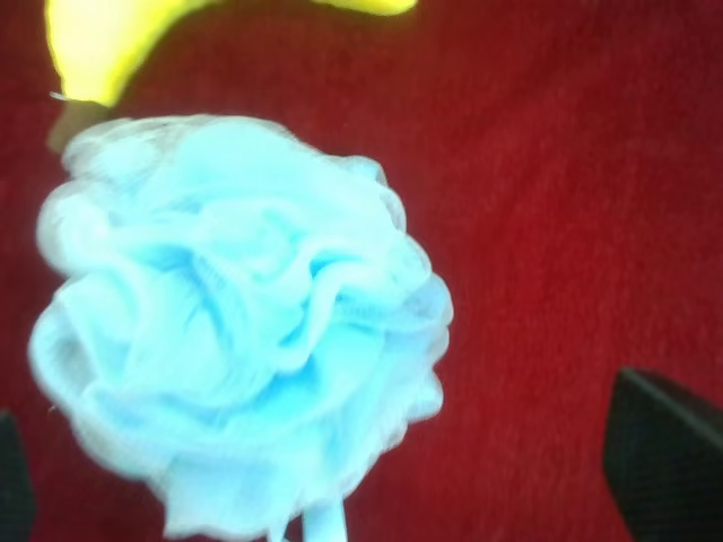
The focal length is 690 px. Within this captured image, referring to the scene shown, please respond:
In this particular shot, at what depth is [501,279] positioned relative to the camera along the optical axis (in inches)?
11.33

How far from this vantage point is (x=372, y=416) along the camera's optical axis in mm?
216

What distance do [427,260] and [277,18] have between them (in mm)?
139

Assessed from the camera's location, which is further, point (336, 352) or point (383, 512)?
point (383, 512)

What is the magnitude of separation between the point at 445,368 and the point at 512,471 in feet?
0.154

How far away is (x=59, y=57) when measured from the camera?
32.0 cm

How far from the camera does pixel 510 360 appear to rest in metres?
0.280

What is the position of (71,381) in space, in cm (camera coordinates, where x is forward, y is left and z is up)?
(19.8, 8.4, -2.7)

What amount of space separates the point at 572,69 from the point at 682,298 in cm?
10.8

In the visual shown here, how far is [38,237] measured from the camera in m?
0.324

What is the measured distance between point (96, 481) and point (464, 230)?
0.618ft

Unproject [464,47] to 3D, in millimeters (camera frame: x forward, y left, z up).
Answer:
(313, -43, 106)

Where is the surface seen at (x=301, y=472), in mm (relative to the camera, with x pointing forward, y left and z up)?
(205, 20, -55)

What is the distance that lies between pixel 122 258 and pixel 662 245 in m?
0.206

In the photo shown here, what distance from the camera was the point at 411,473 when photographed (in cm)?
27.7

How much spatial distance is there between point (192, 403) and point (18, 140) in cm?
21.6

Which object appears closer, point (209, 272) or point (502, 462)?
point (209, 272)

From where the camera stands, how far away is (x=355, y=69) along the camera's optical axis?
0.318m

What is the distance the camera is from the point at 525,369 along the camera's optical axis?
10.96 inches

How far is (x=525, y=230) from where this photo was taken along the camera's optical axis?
29.1cm

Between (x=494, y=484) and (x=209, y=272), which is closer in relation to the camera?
(x=209, y=272)
